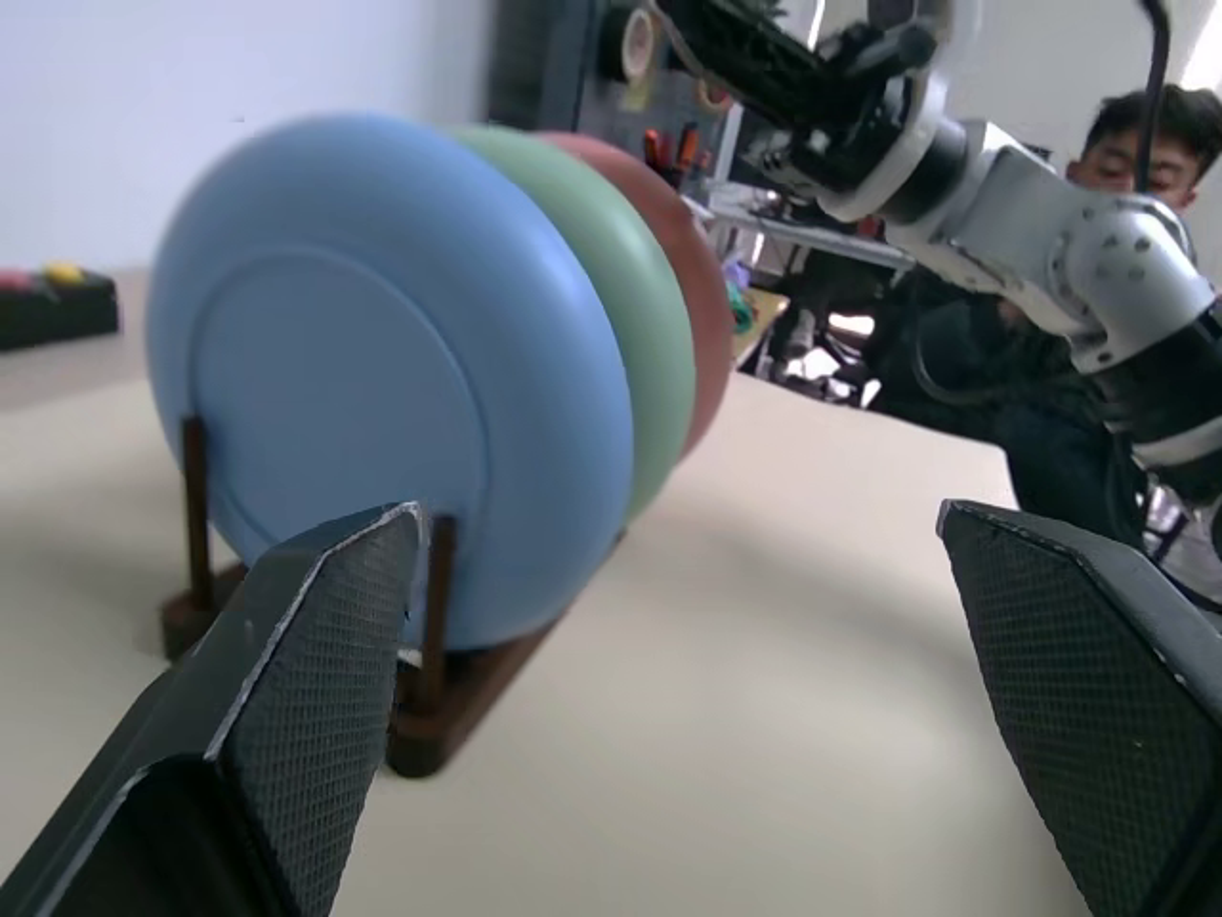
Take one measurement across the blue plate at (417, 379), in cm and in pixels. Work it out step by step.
True span ≈ 15.6 cm
Edges: (156, 271), (630, 468)
Span in the image = sqrt((630 - 156)^2 + (468 - 271)^2) = 513 px
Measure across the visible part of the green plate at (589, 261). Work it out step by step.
True span ≈ 12.8 cm
Edges: (534, 139), (678, 457)
Span in the image = sqrt((678 - 534)^2 + (457 - 139)^2) = 349 px
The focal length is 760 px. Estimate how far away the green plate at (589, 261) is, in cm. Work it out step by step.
Depth = focal length * true span / span in the image = 760 * 12.8 / 349 = 27.9 cm
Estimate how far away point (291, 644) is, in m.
0.07
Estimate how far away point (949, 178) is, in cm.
31.5
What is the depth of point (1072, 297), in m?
0.31
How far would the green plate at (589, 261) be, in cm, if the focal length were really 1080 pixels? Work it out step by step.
Depth = focal length * true span / span in the image = 1080 * 12.8 / 349 = 39.6 cm
